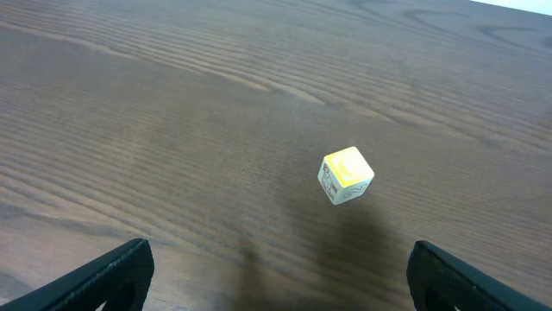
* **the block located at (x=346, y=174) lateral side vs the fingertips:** right
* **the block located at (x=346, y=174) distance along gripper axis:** 111 millimeters
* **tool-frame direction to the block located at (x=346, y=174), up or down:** down
